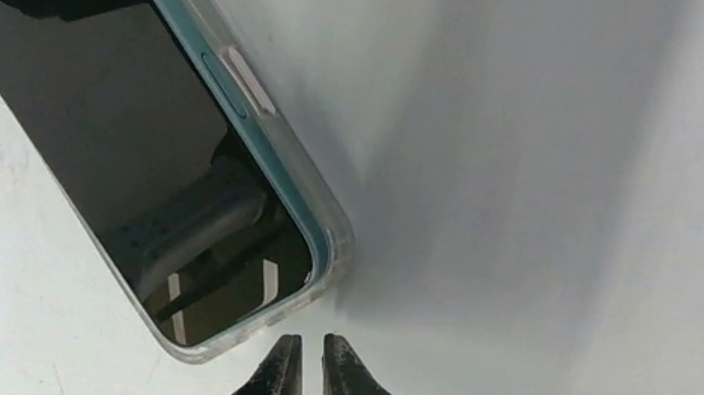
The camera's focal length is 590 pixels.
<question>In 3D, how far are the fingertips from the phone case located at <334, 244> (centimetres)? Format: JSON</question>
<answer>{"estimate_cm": 2.8}</answer>
